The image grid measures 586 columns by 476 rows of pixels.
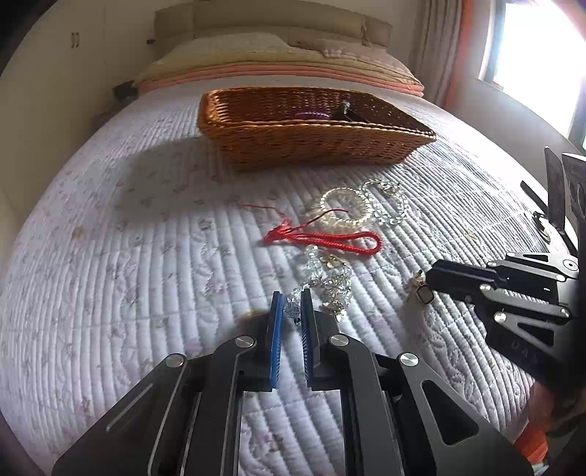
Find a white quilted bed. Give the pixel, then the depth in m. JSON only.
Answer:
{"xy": [139, 256], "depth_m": 0.142}

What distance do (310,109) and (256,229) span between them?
25.5cm

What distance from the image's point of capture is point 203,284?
0.440 ft

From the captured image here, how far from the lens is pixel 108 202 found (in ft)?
0.592

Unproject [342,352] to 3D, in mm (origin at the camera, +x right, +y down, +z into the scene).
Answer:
(17, 39, 72)

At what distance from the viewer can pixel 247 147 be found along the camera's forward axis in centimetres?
18.5

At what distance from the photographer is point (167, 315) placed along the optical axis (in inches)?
4.61

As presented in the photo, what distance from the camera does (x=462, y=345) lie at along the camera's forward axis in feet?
0.371

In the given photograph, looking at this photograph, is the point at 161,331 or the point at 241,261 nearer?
the point at 161,331

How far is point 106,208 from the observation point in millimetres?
174

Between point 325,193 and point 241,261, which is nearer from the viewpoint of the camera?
point 241,261

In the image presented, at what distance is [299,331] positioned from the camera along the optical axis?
0.121m

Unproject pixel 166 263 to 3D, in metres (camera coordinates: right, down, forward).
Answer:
(-0.090, 0.015, 0.142)

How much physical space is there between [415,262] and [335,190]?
0.098m

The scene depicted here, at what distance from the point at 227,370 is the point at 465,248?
0.226 m

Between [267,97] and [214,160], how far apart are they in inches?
5.60

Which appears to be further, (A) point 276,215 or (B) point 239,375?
(A) point 276,215

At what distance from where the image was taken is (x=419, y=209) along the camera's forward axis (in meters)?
0.209
